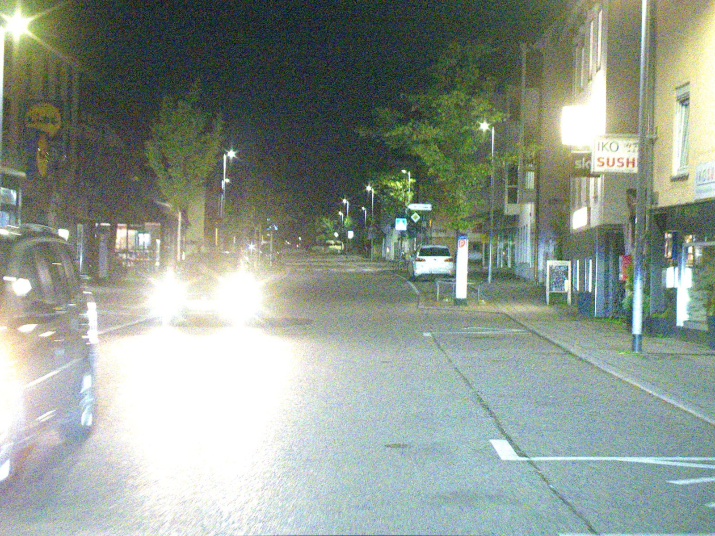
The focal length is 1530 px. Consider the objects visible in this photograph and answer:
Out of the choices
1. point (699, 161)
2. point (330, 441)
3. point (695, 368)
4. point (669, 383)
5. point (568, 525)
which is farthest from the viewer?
point (699, 161)

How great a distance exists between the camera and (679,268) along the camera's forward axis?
2710cm

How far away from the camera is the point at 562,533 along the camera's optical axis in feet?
27.5

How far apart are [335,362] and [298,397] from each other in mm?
4918

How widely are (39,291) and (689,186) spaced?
17.5 m

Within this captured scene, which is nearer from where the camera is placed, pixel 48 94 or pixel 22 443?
pixel 22 443

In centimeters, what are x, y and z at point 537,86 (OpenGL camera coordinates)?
(649, 649, -5511)

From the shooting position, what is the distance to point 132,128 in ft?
241

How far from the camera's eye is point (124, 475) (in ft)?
34.3

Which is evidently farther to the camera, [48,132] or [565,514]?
[48,132]

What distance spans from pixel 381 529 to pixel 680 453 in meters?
3.98

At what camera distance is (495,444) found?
12.1 metres

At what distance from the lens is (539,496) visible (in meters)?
9.66

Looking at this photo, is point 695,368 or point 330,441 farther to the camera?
point 695,368

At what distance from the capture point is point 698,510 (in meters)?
9.16

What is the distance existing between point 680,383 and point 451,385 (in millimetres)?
2539

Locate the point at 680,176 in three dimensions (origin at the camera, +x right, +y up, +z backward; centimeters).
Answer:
(561, 157, -2655)

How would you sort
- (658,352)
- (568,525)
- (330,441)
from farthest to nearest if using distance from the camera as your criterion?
(658,352)
(330,441)
(568,525)

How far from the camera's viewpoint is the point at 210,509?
9032 mm

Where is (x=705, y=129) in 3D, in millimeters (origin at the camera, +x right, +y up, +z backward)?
(5670, 2237, -24931)

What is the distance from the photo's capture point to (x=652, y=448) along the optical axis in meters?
11.9

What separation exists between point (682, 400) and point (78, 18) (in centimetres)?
5223

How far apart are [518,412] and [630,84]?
20.2 metres
